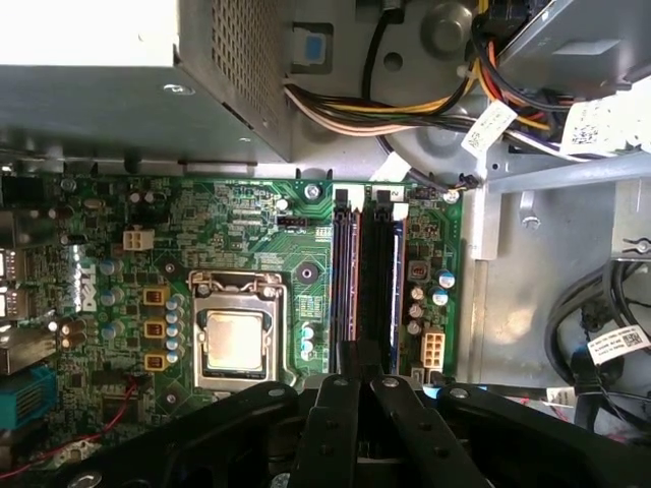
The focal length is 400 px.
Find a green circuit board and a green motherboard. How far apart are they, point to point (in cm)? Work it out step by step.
Green circuit board: at (209, 223), depth ≈ 21.5 cm
Green motherboard: at (148, 243), depth ≈ 21.2 cm
Difference across the image ≈ 3.3 cm
Depth difference = 21.5 - 21.2 = 0.3 cm
Distance = sqrt(difference across the image^2 + depth difference^2) = sqrt(3.3^2 + 0.3^2) = 3.3 cm
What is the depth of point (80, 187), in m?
0.22
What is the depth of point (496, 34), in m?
0.15
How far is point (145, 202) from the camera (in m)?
0.21
